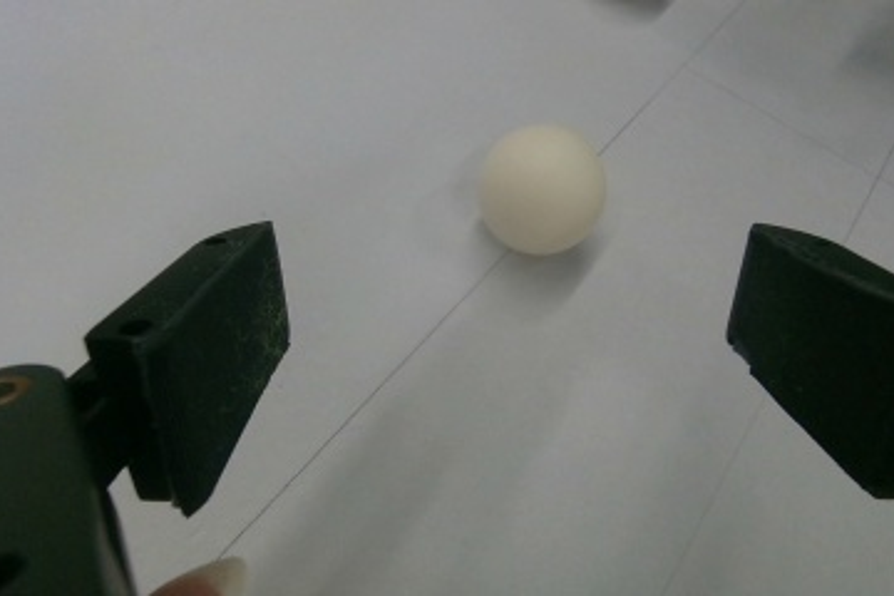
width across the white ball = 0.037 metres.
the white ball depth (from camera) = 0.152 metres.
